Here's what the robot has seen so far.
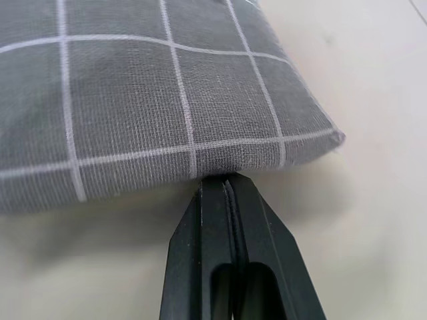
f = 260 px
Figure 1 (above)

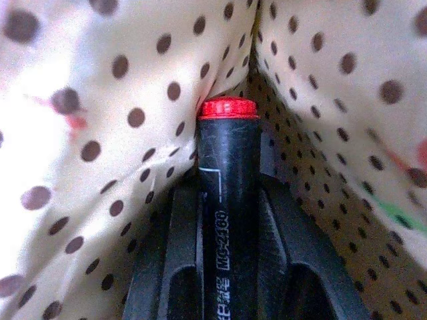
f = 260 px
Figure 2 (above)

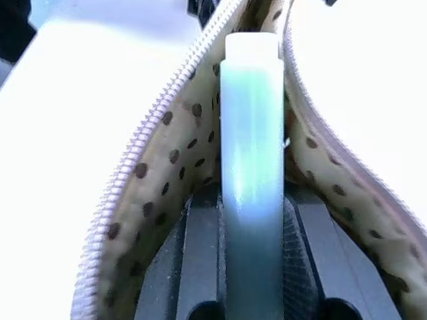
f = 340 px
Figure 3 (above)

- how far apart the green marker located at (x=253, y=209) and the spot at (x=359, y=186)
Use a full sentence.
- The distance from the green marker located at (x=253, y=209) to the spot at (x=359, y=186) is 2.3 centimeters.
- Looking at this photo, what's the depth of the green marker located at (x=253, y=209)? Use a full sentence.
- Seen from the camera, the green marker located at (x=253, y=209) lies at a depth of 7.6 centimeters.
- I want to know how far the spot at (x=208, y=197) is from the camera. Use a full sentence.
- The camera sees the spot at (x=208, y=197) at a depth of 8.2 centimeters.
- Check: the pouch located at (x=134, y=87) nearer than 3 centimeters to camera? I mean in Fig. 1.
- No
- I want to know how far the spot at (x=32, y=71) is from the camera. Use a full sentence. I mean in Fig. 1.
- Looking through the camera, the spot at (x=32, y=71) is about 7.4 centimeters away.
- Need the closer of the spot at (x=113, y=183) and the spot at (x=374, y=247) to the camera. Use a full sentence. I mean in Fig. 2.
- Between the spot at (x=113, y=183) and the spot at (x=374, y=247), the lens is nearest to the spot at (x=113, y=183).
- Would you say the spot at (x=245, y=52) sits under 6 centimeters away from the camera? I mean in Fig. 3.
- No
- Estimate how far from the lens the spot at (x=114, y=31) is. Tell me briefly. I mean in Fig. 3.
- The depth at the spot at (x=114, y=31) is 23.1 centimeters.
